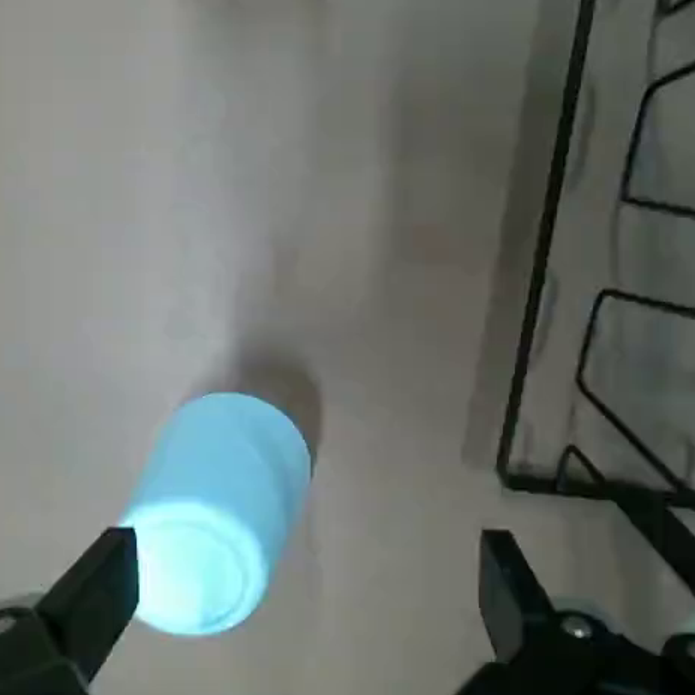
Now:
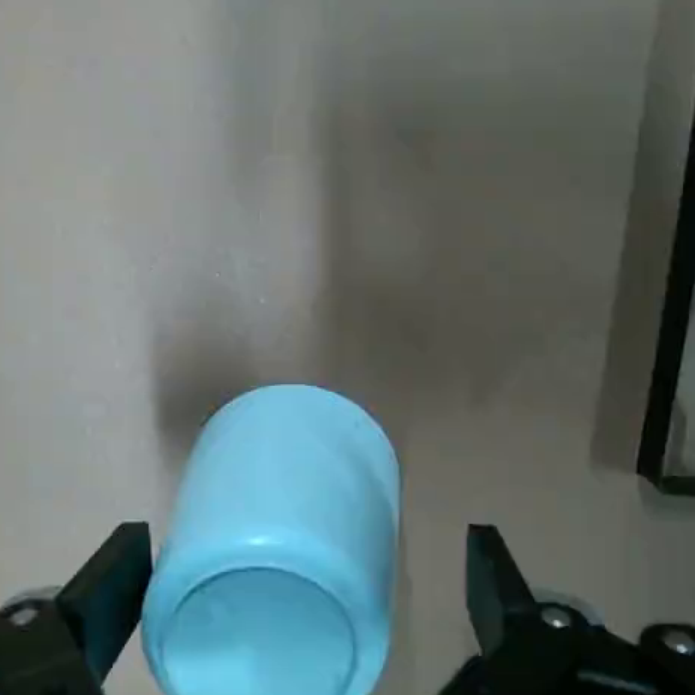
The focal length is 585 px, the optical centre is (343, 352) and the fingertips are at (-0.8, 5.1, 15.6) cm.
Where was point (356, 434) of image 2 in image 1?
[274, 433]
